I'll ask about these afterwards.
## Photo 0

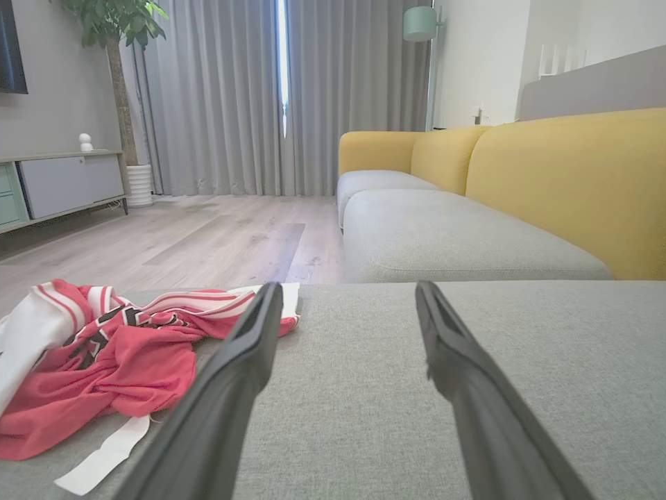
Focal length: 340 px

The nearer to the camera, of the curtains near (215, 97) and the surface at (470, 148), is the surface at (470, 148).
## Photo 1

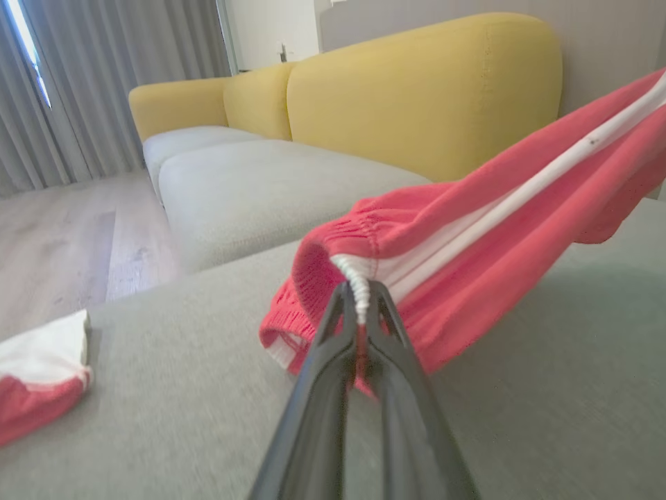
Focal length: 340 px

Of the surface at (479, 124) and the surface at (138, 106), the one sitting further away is the surface at (138, 106).
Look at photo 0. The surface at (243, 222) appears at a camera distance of 2.50 m.
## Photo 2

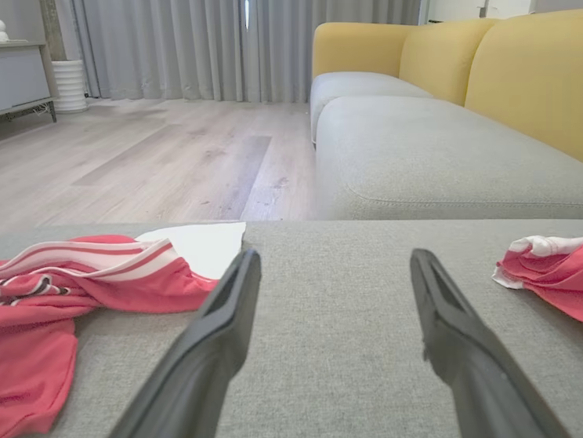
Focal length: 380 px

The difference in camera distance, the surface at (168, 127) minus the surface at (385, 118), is 1.55 m.
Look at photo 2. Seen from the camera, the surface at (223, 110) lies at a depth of 3.19 m.
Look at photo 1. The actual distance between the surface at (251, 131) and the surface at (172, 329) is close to 2.02 m.
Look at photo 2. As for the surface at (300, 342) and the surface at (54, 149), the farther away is the surface at (54, 149).
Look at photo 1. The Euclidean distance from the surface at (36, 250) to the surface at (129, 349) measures 1.80 m.
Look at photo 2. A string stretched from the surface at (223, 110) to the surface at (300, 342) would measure 3.14 m.
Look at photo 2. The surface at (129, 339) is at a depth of 0.25 m.
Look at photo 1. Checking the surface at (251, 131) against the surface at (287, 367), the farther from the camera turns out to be the surface at (251, 131).
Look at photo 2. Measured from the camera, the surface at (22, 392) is 0.20 m away.
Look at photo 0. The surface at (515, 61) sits 1.80 m from the camera.
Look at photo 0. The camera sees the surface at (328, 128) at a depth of 3.64 m.
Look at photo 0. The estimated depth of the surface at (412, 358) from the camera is 0.31 m.
